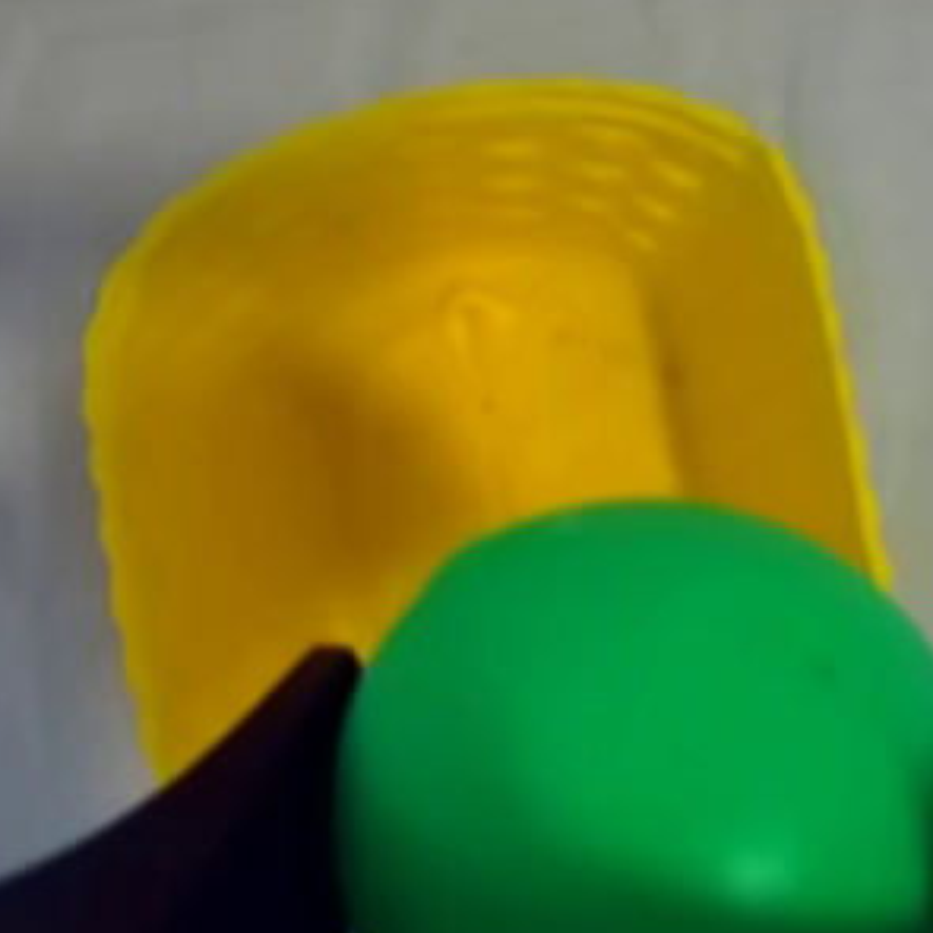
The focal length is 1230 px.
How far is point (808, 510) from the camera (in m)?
0.33
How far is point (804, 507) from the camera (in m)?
0.33
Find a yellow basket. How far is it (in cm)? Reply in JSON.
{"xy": [466, 321], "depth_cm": 39.5}
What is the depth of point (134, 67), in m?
0.42
